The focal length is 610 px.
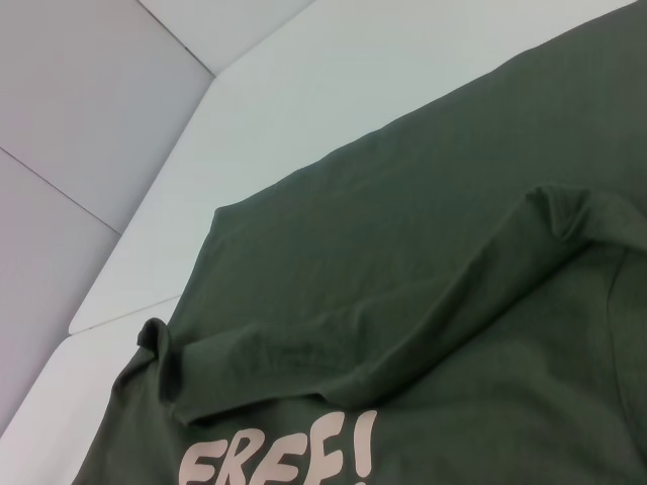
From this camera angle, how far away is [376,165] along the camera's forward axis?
52.1 centimetres

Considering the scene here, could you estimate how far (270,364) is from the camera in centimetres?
41.3

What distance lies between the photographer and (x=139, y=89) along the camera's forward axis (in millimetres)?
1063

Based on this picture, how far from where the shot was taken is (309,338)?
0.398 m

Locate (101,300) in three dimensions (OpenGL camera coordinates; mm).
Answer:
(-310, -77, -839)

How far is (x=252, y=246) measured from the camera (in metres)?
0.602

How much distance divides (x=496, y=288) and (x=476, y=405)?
0.193 feet

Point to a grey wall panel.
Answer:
(81, 100)

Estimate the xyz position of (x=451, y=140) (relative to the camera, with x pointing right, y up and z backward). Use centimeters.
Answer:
(9.2, 7.8, -46.2)

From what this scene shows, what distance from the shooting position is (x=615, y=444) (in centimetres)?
23.4

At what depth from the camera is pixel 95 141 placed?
985mm

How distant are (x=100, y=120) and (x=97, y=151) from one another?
0.175 feet

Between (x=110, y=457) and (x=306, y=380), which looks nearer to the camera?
(x=306, y=380)

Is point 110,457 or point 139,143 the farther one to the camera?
point 139,143

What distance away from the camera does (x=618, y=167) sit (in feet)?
1.080

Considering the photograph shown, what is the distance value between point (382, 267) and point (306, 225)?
0.138 meters

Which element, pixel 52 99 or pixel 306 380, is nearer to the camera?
pixel 306 380

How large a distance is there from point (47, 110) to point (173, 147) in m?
0.216
